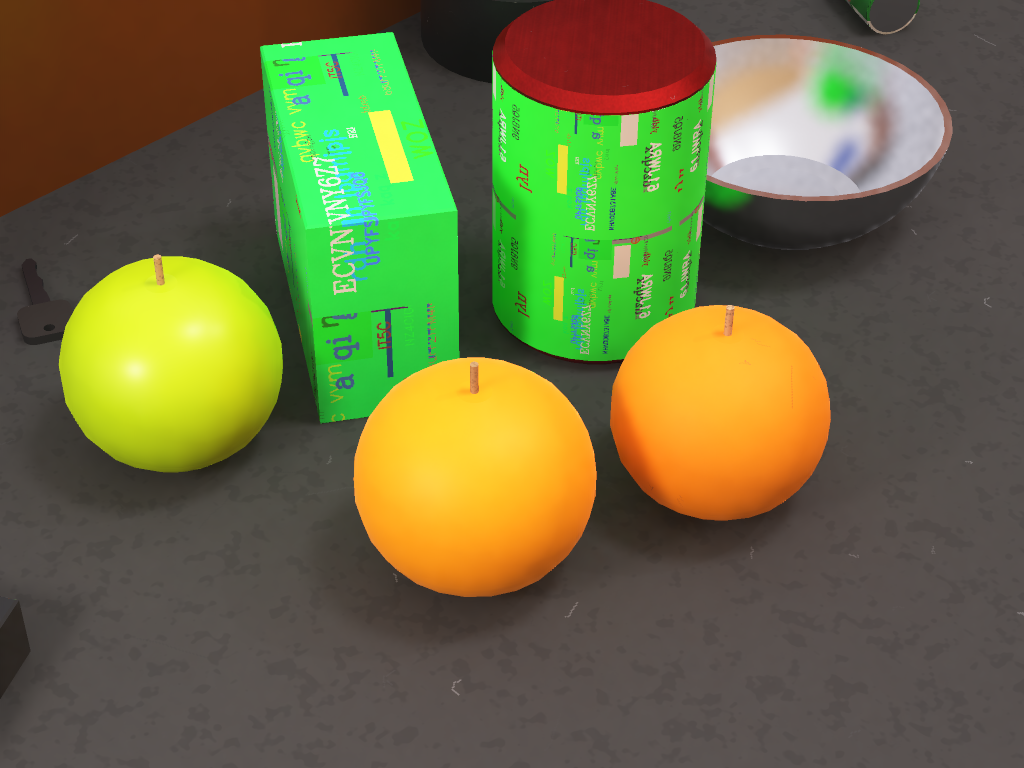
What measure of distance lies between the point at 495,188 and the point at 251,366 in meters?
0.11

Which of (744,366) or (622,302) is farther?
(622,302)

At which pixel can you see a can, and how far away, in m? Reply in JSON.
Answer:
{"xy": [598, 173], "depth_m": 0.610}

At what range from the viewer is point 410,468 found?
0.54m

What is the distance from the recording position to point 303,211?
595 mm

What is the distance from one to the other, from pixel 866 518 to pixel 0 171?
1.161ft

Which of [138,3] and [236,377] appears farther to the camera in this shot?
[138,3]

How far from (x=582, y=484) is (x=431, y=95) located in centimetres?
29.9

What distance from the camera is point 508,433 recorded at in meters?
0.54

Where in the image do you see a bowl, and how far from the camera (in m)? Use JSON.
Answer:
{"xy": [816, 140], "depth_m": 0.761}

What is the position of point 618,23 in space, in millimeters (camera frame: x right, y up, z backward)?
(36, 121, -631)

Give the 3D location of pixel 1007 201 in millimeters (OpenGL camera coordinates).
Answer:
(196, 72, -747)

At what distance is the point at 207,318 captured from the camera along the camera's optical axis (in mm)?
586

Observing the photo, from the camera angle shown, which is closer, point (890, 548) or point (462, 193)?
point (890, 548)

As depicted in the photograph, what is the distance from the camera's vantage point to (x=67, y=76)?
0.73 metres

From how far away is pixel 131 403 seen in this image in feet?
1.90

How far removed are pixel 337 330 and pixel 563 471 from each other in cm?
10.9

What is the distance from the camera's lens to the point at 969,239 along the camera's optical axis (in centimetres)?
72.7

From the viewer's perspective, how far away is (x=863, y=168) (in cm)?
74.8
